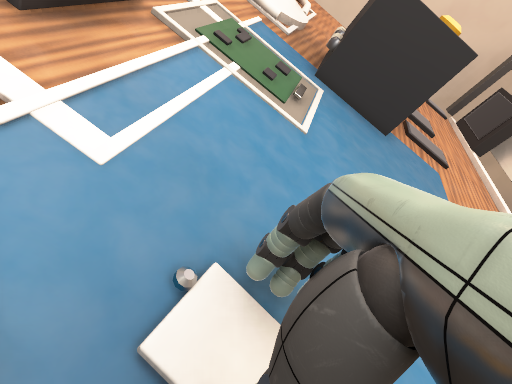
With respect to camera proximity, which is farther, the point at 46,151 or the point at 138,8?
the point at 138,8

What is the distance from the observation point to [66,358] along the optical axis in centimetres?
15.7

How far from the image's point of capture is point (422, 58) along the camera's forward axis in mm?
625

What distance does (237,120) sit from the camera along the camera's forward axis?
0.393 m

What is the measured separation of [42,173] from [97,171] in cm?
3.5

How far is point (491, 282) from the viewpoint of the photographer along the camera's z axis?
6.2 centimetres

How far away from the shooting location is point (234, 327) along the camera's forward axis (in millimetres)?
210

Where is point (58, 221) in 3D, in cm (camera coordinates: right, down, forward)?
(-12.4, 1.9, 19.5)

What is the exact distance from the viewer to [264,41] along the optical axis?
24.95 inches

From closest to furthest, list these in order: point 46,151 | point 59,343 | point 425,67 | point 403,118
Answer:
1. point 59,343
2. point 46,151
3. point 425,67
4. point 403,118

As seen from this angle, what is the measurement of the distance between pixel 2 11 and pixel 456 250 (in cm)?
39.5

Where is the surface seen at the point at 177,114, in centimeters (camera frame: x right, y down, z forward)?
(-8.3, -8.2, 33.1)

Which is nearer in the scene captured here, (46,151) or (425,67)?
(46,151)

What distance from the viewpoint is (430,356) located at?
2.73 inches

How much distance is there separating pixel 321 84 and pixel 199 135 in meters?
0.452

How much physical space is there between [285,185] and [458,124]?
1.473 metres

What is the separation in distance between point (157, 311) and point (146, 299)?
1.0 centimetres

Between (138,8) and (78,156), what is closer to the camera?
(78,156)

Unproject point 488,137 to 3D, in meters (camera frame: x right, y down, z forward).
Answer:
(0.917, -0.215, 1.228)

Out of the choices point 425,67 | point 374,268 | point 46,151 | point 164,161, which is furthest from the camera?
point 425,67

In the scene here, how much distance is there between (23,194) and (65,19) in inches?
9.35

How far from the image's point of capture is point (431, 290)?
6.9 centimetres

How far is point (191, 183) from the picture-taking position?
0.281 meters
